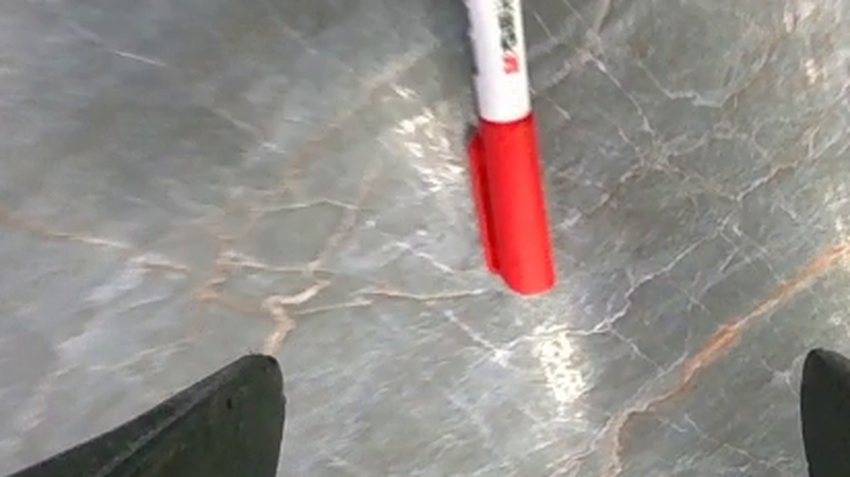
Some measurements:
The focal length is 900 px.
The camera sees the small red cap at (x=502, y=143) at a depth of 7 in.
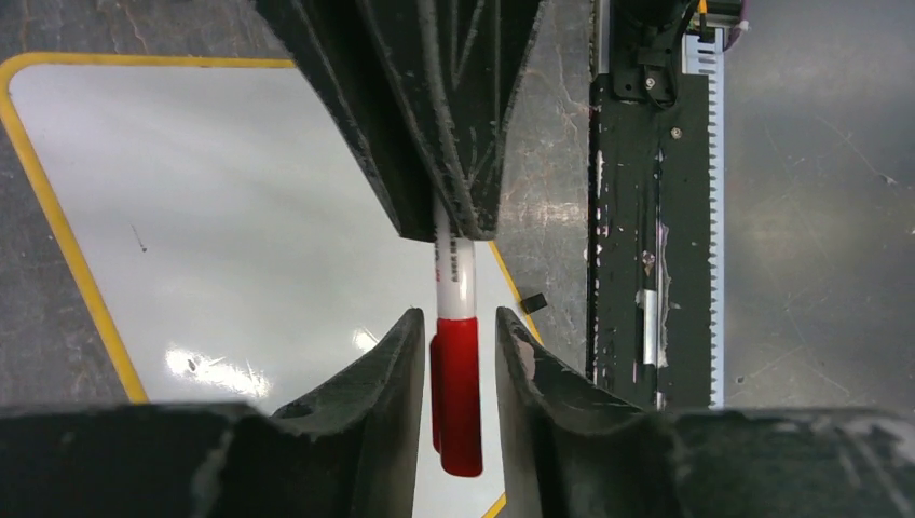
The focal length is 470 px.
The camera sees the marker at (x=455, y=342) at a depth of 5 in.
